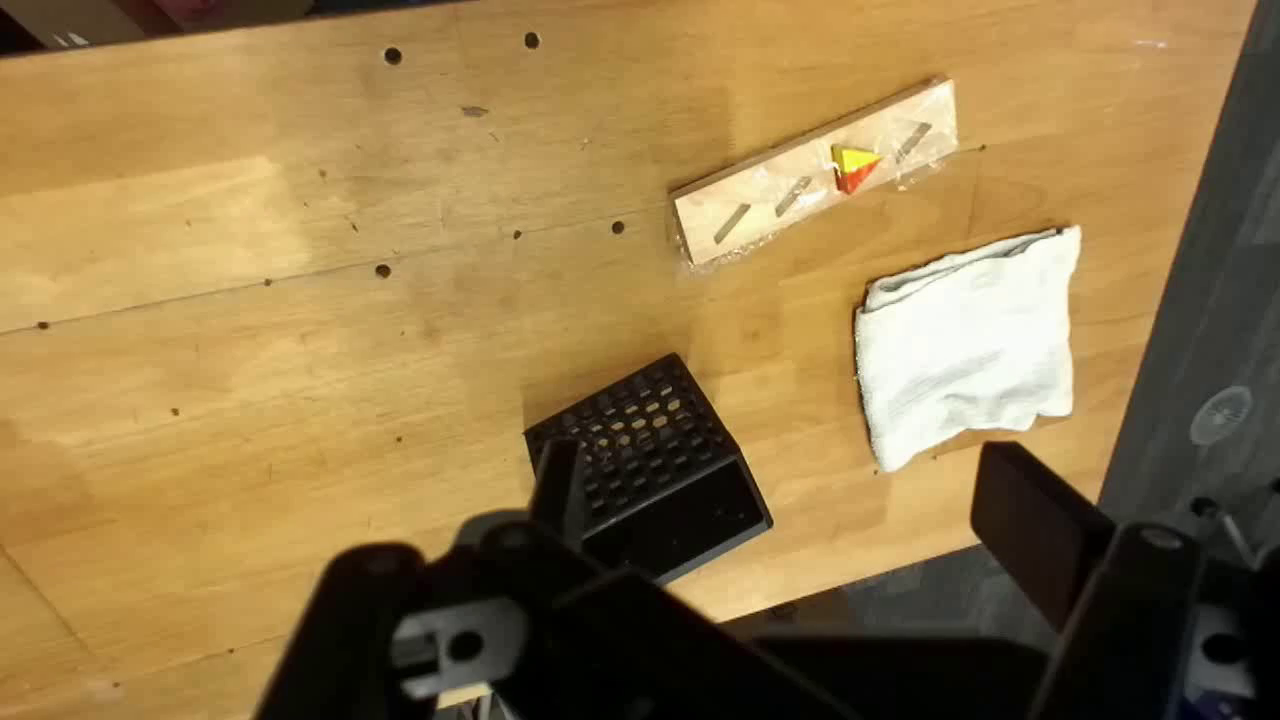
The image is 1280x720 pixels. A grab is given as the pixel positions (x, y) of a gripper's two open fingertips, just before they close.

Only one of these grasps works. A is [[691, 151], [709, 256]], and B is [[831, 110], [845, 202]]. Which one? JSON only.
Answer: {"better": "B", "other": "off_balance"}

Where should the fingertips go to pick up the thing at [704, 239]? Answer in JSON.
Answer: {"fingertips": [[806, 117], [824, 215]]}

